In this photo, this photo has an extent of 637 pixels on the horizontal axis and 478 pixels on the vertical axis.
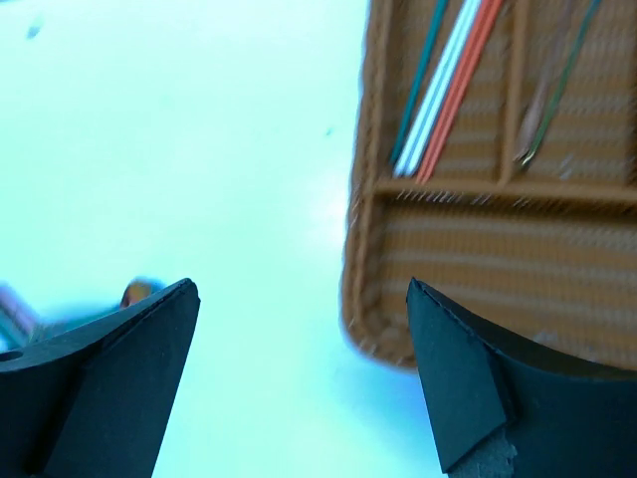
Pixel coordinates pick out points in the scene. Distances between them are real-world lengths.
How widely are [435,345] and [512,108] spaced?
0.710 feet

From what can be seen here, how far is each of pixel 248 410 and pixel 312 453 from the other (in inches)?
2.82

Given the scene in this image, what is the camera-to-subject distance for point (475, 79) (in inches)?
12.39

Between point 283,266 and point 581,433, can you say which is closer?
point 581,433

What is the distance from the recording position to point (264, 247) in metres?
0.377

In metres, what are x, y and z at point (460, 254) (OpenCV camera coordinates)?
(0.113, 0.008, 0.311)

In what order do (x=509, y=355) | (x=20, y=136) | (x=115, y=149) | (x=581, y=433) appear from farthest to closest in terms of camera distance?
1. (x=20, y=136)
2. (x=115, y=149)
3. (x=509, y=355)
4. (x=581, y=433)

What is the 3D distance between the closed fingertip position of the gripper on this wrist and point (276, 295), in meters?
0.225

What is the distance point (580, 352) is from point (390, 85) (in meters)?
0.244

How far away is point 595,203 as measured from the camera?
250 millimetres

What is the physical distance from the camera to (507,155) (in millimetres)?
257

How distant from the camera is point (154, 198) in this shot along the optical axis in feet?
1.410

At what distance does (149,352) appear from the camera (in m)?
0.106

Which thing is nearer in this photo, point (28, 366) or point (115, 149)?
point (28, 366)

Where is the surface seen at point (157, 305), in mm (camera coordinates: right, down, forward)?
(-47, 17, 112)

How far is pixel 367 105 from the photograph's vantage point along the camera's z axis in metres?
0.289

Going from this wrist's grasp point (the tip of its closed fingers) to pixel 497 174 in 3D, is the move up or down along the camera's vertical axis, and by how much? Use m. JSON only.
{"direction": "up", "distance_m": 0.072}

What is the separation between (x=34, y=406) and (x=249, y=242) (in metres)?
0.322

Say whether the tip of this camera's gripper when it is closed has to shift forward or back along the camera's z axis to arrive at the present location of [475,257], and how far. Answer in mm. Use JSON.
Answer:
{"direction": "forward", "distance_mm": 157}

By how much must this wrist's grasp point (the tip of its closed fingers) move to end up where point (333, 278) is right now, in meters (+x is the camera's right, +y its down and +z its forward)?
(0.020, 0.013, 0.201)

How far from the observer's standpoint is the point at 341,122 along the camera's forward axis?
359mm

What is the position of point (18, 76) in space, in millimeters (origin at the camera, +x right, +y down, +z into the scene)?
(-413, -232, 530)

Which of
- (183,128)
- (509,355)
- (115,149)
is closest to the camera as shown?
(509,355)

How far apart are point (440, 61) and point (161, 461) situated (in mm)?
467

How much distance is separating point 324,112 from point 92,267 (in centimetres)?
32.4

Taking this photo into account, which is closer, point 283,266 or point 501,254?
point 501,254

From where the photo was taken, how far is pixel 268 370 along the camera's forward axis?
366 mm
